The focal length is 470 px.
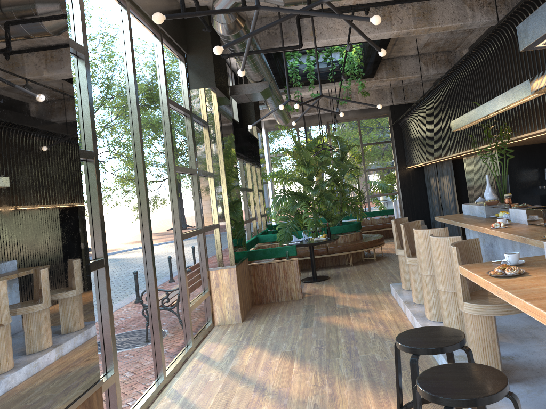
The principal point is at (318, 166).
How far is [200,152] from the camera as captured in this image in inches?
259

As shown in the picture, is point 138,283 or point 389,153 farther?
point 389,153

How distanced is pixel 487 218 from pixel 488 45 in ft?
8.26

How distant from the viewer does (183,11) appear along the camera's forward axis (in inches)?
172

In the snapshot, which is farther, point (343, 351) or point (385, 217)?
point (385, 217)

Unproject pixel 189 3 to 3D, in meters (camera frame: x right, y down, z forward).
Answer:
(-1.79, -2.26, 6.56)

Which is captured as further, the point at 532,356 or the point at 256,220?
the point at 256,220

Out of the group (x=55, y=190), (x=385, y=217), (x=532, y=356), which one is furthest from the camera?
(x=385, y=217)

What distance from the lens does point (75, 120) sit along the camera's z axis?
2.62 metres

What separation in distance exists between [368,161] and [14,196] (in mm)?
13098

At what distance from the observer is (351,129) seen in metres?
14.9

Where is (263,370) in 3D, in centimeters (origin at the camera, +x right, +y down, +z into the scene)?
(-52, 196, 454)

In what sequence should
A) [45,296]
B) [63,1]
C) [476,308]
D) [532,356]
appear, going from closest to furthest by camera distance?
[45,296]
[63,1]
[476,308]
[532,356]

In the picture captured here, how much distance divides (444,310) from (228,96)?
15.8 ft

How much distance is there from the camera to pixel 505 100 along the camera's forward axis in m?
5.06

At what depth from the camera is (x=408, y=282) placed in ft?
21.4

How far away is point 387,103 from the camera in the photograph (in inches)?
551

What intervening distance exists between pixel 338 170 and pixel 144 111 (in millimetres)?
6666

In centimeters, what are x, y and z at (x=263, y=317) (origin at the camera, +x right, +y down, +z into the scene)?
(-76, 210, 658)

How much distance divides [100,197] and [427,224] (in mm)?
12036

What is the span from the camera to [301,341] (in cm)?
532

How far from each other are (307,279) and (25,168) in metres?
7.25

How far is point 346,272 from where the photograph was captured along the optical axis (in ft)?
30.5
